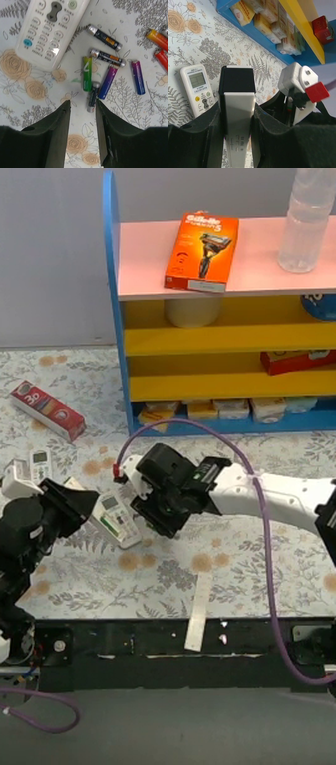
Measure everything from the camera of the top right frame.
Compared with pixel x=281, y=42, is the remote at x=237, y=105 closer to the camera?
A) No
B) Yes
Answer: B
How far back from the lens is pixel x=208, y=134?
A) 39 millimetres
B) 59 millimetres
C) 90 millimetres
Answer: B
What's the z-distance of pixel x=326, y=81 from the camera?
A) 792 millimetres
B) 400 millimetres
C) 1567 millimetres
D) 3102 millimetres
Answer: A
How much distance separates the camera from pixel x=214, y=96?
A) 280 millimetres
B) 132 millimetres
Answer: A
